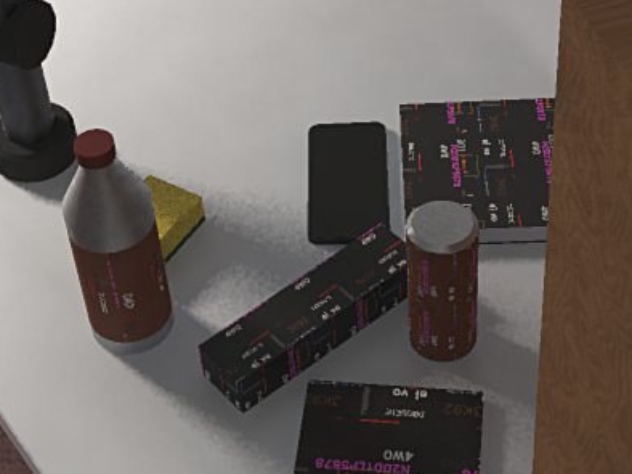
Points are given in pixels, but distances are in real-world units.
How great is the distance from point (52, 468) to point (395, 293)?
11.94 inches

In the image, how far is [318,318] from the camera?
1205 millimetres

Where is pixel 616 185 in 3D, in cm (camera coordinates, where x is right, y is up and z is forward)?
(13.0, 2.2, 67.2)

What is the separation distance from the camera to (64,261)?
51.73 inches

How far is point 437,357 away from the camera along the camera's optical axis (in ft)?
3.961

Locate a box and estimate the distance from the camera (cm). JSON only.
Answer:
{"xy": [307, 318], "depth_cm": 120.6}

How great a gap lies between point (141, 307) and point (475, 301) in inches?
10.16

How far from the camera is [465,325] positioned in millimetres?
1187

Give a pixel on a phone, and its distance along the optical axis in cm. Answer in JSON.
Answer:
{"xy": [347, 182], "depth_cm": 134.7}

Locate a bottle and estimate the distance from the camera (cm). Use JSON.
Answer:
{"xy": [116, 249], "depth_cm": 115.1}

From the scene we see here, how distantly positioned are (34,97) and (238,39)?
9.89 inches

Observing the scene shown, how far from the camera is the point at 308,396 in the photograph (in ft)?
3.904

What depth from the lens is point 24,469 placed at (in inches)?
76.52

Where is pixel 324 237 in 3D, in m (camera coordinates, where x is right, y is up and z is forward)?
(0.007, 0.000, 1.304)

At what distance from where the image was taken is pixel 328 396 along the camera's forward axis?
46.81 inches

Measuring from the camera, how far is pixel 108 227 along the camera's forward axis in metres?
1.136
